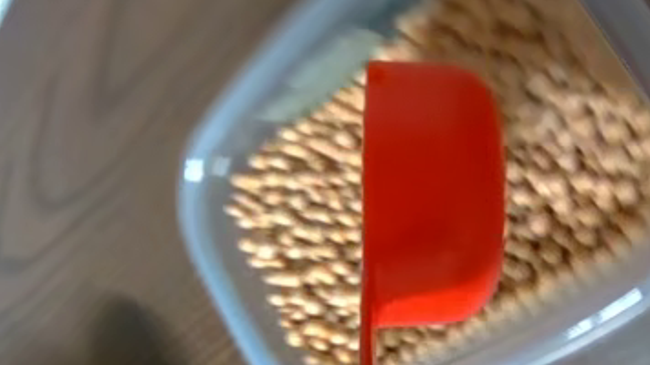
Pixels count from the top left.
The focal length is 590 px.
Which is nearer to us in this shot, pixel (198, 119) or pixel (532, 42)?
Pixel (532, 42)
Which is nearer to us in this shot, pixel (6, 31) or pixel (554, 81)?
Pixel (554, 81)
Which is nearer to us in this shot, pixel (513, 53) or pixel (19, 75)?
Pixel (513, 53)
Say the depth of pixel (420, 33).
18.1 cm
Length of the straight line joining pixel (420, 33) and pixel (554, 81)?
4.3 cm
